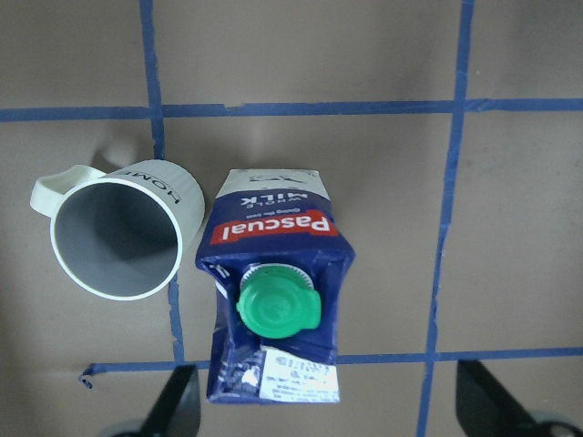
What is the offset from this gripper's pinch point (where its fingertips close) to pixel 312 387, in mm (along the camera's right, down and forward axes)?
(-3, 17, 28)

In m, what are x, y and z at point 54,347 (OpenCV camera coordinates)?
(-0.227, 0.123, 0.401)

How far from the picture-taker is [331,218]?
0.705ft

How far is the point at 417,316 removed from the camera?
1.327 ft

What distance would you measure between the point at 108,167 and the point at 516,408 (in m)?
0.334

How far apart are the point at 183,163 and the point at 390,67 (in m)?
0.185

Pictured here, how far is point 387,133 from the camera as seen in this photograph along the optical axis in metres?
0.351

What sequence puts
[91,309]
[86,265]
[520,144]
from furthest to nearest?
[91,309]
[520,144]
[86,265]

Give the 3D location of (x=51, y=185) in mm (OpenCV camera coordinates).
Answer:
(-159, -22, 279)

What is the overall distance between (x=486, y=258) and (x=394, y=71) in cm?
18.9

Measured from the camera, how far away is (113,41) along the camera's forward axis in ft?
1.061

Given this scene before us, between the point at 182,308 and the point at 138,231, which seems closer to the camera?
the point at 138,231

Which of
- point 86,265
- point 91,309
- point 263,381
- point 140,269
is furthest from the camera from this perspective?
point 91,309

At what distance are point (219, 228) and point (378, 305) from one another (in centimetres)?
23.5

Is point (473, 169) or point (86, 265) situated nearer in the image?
point (86, 265)

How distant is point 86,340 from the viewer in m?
0.400

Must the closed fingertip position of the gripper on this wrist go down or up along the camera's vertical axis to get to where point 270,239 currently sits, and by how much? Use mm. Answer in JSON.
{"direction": "up", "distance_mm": 48}

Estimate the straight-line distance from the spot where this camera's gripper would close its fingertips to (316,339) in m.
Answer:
0.027

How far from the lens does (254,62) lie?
33.1cm

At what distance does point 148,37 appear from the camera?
323 mm

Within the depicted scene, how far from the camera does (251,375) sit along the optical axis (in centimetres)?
18.9

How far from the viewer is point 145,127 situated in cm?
34.4

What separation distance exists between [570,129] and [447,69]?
0.121 m

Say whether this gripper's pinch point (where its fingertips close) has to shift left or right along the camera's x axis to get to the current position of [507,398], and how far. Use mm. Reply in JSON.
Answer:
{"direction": "right", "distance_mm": 48}

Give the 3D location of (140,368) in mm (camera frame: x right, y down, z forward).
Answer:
(-148, 145, 411)

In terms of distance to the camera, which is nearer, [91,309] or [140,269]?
[140,269]

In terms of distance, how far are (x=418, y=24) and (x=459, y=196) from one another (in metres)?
0.146
